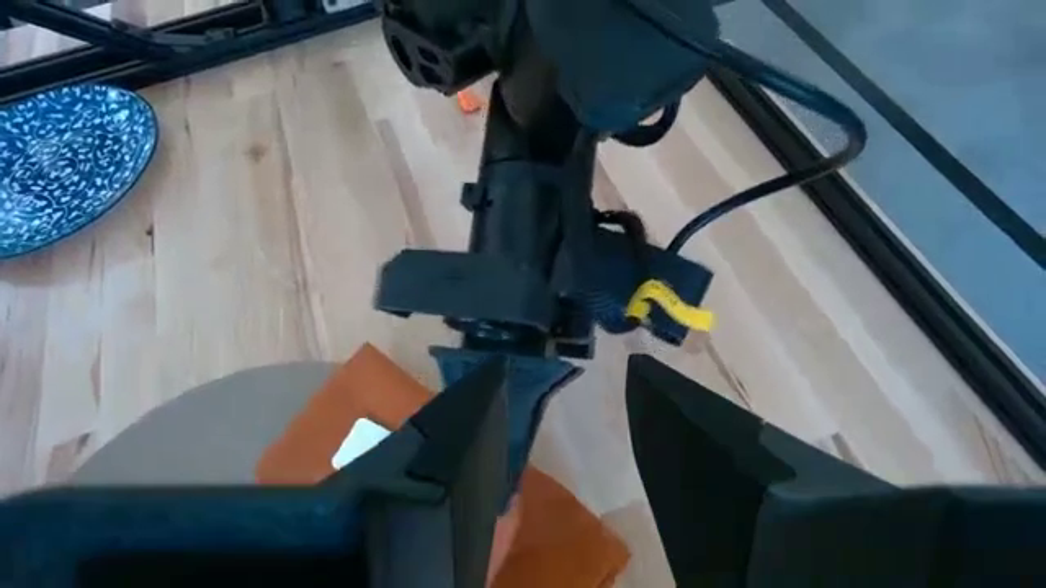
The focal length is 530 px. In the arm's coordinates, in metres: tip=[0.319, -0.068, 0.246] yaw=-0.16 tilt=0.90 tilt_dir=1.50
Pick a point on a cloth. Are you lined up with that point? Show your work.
Cloth: pixel (567, 554)
Where the gripper would land, going straight down: (583, 528)
Offset right in the image: about -0.010 m
Offset up in the image: about -0.015 m
Image right, in the arm's axes = (cos(yaw), sin(yaw)) = (cos(-0.16), sin(-0.16)) = (0.987, -0.159)
Image up, in the arm's axes = (-sin(yaw), cos(yaw)) = (0.159, 0.987)
Move = offset right * image right + offset up * image up = -0.010 * (0.987, -0.159) + (-0.015) * (0.159, 0.987) = (-0.012, -0.013) m
Goal = tip + move = (0.319, -0.068) + (-0.012, -0.013) = (0.307, -0.081) m
Distance to move = sqrt((-0.012)^2 + (-0.013)^2) = 0.018 m
Lined up (within 0.02 m)? 0.018 < 0.02, so yes
